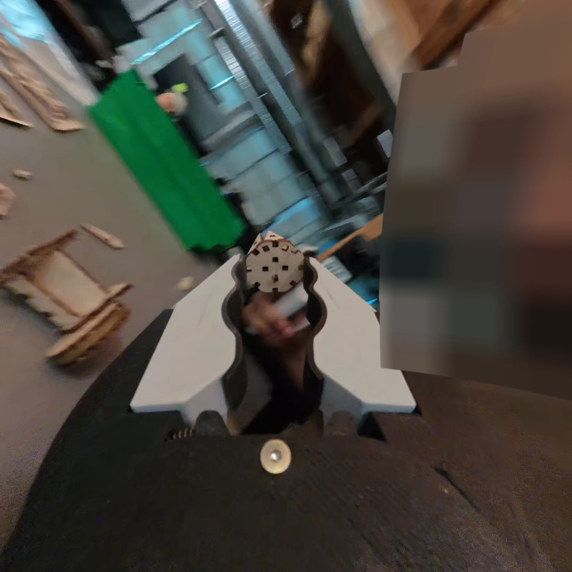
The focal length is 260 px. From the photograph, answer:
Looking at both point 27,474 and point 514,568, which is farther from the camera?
point 27,474

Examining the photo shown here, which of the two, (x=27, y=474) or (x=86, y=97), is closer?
(x=27, y=474)

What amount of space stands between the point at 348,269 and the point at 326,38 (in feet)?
14.718

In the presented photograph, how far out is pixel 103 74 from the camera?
6.833ft

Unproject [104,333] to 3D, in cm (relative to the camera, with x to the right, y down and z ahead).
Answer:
(-7.7, 2.0, 10.8)

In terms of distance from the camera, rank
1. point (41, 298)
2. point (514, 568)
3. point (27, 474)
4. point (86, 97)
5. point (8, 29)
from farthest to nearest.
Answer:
point (86, 97)
point (8, 29)
point (41, 298)
point (27, 474)
point (514, 568)

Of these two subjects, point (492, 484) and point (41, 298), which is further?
point (41, 298)

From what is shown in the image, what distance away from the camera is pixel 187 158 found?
1.326 ft

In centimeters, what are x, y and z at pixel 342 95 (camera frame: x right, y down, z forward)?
(88.5, -299.8, 398.7)

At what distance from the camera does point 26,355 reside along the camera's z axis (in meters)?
0.104

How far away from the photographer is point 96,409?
6.1 cm

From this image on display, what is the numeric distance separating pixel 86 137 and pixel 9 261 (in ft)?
0.943

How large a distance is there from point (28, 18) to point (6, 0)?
0.163 ft

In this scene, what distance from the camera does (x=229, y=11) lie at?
439.9cm

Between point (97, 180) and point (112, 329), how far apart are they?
241 millimetres

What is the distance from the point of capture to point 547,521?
0.145 meters

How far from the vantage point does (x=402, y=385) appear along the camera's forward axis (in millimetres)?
69

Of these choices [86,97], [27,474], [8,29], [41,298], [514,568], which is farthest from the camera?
[86,97]

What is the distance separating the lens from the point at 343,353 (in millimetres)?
77

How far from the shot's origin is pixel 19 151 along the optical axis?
177 mm

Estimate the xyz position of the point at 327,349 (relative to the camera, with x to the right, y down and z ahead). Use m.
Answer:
(0.012, 0.019, 0.079)

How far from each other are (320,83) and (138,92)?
202.18 inches

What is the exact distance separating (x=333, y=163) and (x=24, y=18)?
186.11 inches
